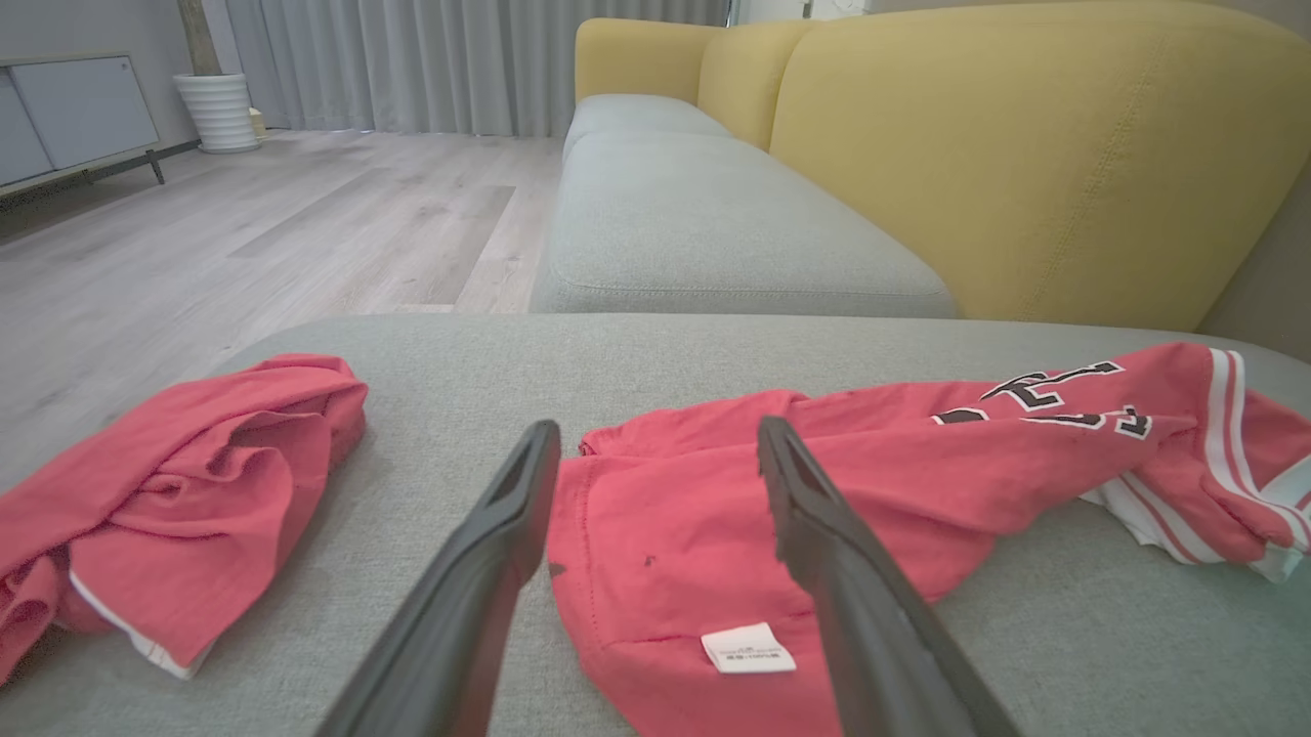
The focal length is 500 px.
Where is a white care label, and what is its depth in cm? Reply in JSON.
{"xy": [744, 651], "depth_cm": 17.6}
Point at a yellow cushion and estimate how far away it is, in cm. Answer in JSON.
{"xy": [1067, 141], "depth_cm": 55.6}
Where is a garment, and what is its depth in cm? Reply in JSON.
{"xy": [152, 525], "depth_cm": 19.1}
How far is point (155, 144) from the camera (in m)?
1.98
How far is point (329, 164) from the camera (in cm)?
249.1
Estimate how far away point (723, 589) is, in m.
0.19
